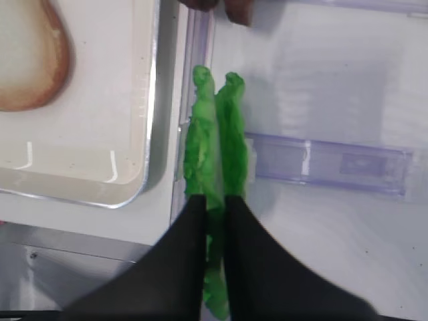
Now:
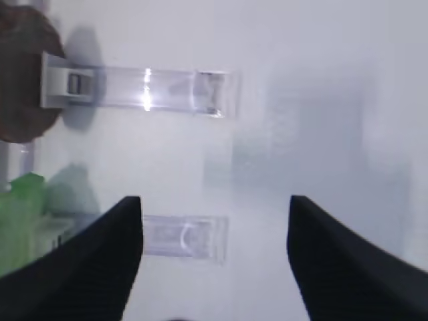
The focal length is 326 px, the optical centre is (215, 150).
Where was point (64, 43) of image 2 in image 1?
out of view
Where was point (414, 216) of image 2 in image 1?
out of view
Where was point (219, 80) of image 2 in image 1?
out of view
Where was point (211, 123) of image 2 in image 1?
out of view
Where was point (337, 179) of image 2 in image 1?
out of view
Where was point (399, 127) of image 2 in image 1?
out of view
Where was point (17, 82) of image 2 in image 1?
out of view
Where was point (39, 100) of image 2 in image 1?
out of view
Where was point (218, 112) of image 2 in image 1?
out of view
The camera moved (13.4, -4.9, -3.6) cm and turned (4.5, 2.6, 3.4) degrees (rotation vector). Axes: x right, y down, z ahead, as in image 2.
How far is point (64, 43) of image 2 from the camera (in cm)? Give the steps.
In image 1: out of view, so can't triangulate
Depth ≈ 26.6 cm
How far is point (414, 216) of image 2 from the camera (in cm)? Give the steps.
In image 1: out of view, so can't triangulate
Depth ≈ 27.2 cm
